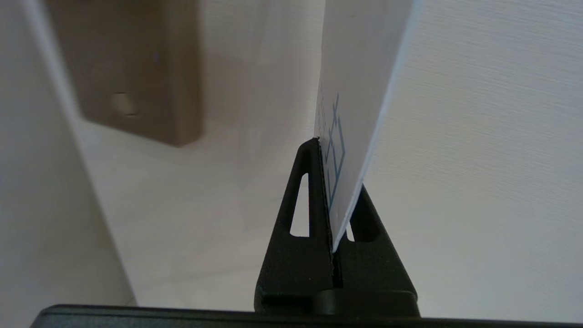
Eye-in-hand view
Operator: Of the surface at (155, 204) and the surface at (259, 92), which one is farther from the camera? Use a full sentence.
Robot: Of the surface at (259, 92) and the surface at (155, 204), the one sitting further away is the surface at (155, 204).
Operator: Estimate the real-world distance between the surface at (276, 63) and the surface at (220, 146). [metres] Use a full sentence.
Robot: The surface at (276, 63) and the surface at (220, 146) sit about 0.064 m from each other.
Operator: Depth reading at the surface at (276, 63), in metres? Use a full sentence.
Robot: The surface at (276, 63) lies at roughly 0.147 m from the camera.
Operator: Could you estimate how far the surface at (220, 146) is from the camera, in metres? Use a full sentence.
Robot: Relative to the camera, the surface at (220, 146) sits at a depth of 0.182 m.
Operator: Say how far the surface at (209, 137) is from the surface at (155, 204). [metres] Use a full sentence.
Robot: The vector from the surface at (209, 137) to the surface at (155, 204) has a length of 0.093 m.
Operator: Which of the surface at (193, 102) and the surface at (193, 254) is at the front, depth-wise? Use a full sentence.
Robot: When the surface at (193, 102) and the surface at (193, 254) are compared by distance to the camera, the closer is the surface at (193, 102).
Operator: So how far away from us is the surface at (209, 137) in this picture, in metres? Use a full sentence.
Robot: The surface at (209, 137) has a depth from the camera of 0.181 m.
